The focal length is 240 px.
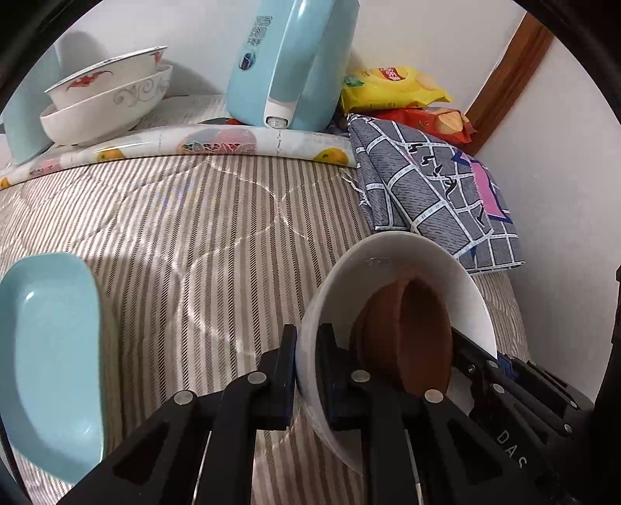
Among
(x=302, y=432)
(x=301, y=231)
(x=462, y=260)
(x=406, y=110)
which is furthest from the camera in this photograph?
(x=406, y=110)

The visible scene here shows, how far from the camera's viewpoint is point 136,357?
0.376 ft

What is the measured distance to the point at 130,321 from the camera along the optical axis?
12.3cm

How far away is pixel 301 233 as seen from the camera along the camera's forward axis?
195 millimetres

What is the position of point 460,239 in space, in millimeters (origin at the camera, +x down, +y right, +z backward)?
(-24, 122, -159)

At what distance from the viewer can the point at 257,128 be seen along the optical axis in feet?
0.67

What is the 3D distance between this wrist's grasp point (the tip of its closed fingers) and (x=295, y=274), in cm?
5.5

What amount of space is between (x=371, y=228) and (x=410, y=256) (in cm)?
10.1

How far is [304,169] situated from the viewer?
0.23 metres

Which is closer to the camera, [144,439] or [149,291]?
[144,439]

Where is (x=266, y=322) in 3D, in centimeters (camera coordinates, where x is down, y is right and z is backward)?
(3.4, -2.6, -15.2)

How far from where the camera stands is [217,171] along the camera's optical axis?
0.20 metres

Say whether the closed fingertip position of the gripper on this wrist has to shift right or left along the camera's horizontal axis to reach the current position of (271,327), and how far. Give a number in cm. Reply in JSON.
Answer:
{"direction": "left", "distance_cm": 2.3}

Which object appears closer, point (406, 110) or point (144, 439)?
point (144, 439)

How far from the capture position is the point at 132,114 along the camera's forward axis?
0.538 ft

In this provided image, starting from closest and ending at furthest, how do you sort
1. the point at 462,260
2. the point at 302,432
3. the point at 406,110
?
1. the point at 302,432
2. the point at 462,260
3. the point at 406,110

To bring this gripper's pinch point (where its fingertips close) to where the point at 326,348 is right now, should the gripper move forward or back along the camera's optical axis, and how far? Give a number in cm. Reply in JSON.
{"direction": "back", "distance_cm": 4.4}

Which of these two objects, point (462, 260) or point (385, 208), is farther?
point (462, 260)

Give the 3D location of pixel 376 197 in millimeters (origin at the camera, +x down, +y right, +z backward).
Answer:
(-68, 64, -208)

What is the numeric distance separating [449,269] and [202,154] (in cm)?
24.2

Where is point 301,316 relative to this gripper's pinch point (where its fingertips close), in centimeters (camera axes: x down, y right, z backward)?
(-0.4, -0.3, -3.0)

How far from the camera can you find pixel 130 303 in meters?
0.13

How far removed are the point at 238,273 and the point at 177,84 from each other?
1.153 ft

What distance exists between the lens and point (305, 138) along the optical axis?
0.22 meters

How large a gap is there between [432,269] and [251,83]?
247mm

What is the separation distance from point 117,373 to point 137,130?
0.847ft

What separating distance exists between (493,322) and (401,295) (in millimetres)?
228
